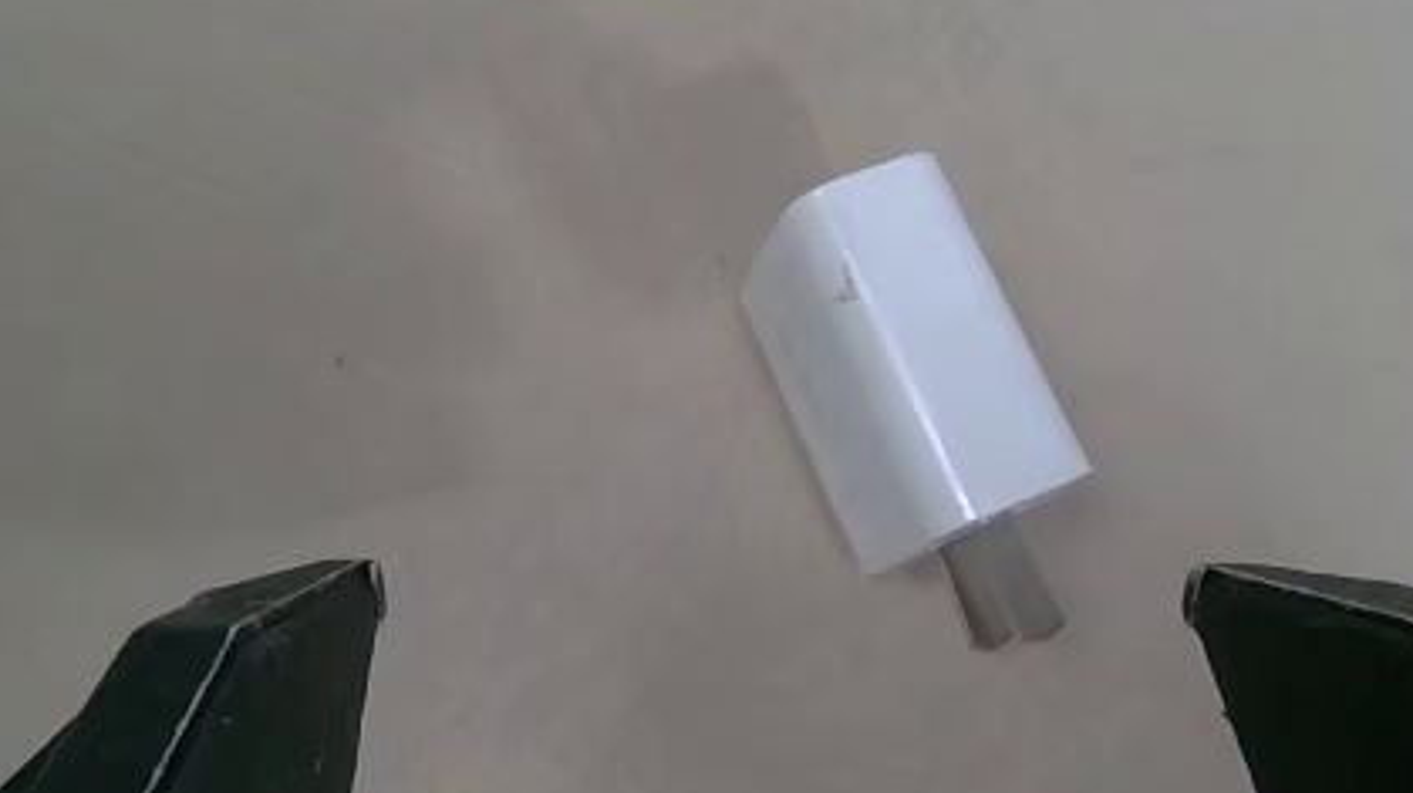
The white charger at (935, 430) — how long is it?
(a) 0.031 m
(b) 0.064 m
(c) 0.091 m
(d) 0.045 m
(b) 0.064 m
